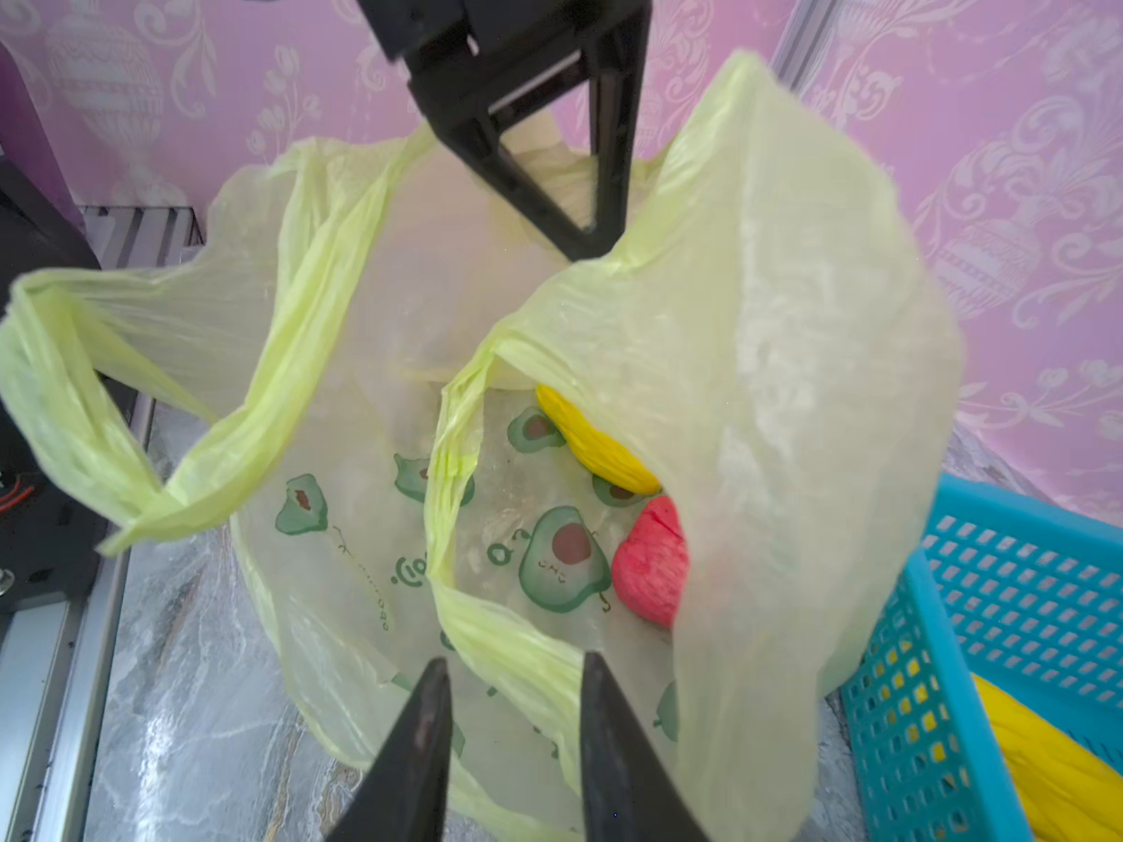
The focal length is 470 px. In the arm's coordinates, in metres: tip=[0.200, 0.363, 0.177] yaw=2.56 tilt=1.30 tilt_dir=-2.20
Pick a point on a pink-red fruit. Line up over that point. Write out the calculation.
Pink-red fruit: at (651, 562)
Where the gripper would land: (441, 832)
Offset right in the picture ≈ 0.099 m
Offset up in the picture ≈ 0.101 m
Picture right, in the arm's axes = (cos(yaw), sin(yaw)) = (cos(2.56), sin(2.56)) = (-0.836, 0.549)
Picture up, in the arm's axes = (-sin(yaw), cos(yaw)) = (-0.549, -0.836)
Move = offset right × picture right + offset up × picture up = 0.099 × (-0.836, 0.549) + 0.101 × (-0.549, -0.836) = (-0.138, -0.030) m
Goal = tip + move = (0.200, 0.363) + (-0.138, -0.030) = (0.062, 0.333) m
Length of the move = √((-0.138)² + (-0.030)²) = 0.141 m
Lined up before the move (within 0.02 m)? 0.141 ≥ 0.02, so no
